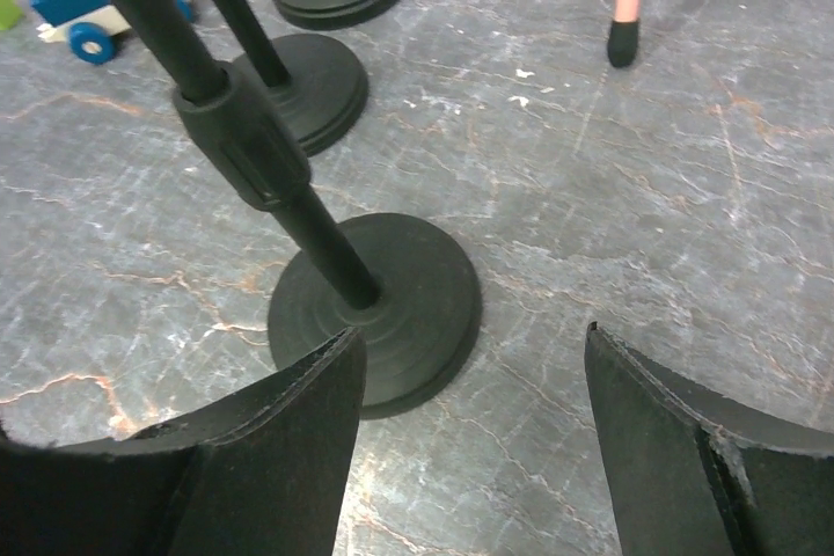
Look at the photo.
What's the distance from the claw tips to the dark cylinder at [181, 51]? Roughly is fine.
10 centimeters.
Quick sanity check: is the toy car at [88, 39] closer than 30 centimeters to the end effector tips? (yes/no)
No.
